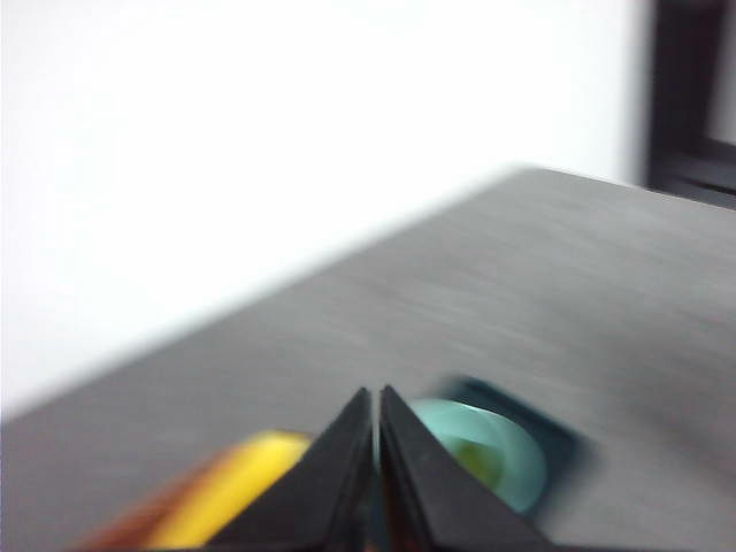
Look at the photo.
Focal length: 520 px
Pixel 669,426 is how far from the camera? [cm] 53.5 cm.
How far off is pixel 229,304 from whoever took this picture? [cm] 80.2 cm.
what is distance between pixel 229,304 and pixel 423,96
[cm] 47.3 cm.
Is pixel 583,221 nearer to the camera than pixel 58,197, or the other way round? Pixel 58,197.
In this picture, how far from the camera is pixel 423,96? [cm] 89.0 cm.
